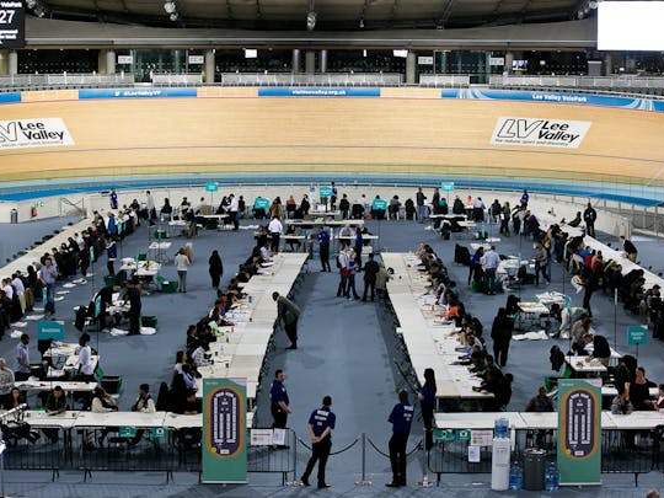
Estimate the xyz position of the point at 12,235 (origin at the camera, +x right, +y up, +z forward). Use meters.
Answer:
(-10.76, 0.46, 44.19)

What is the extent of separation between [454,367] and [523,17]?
171 feet

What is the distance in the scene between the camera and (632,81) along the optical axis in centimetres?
6011

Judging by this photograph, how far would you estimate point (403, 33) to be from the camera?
7285 cm

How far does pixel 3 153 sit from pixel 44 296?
92.6 feet

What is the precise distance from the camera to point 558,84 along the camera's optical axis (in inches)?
2416

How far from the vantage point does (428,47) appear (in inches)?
2863

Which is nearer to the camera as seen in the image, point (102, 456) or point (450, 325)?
point (102, 456)

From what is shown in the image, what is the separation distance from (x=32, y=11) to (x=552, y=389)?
54408 millimetres

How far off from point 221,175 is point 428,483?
38.2 meters

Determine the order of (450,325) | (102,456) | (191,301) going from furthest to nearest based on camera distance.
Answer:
(191,301) > (450,325) > (102,456)

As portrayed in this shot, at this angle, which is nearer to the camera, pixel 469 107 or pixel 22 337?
pixel 22 337

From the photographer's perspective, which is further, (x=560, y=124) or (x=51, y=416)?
(x=560, y=124)

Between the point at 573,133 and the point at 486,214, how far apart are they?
1171cm

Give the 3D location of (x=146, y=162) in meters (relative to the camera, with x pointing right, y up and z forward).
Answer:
(-8.44, 3.93, 59.74)

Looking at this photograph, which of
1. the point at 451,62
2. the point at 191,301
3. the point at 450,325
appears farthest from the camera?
the point at 451,62

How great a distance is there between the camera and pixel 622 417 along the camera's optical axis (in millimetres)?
20787

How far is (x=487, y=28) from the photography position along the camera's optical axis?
239 feet

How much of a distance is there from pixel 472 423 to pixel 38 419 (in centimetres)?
682

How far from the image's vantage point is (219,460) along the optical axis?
1935 centimetres

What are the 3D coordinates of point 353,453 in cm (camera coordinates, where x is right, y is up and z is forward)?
(34, -327, 2097)

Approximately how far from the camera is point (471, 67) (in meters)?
73.0

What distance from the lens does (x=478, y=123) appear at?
61556mm
